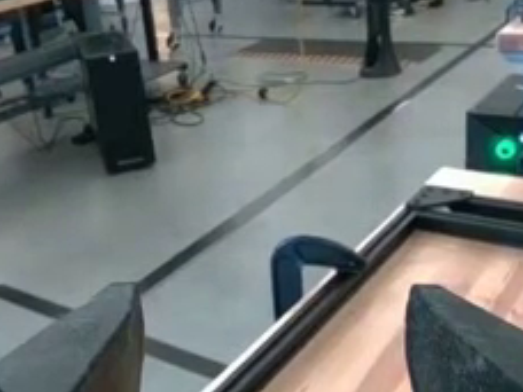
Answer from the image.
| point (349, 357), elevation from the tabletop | 0.0 centimetres |
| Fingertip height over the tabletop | 34.7 centimetres |
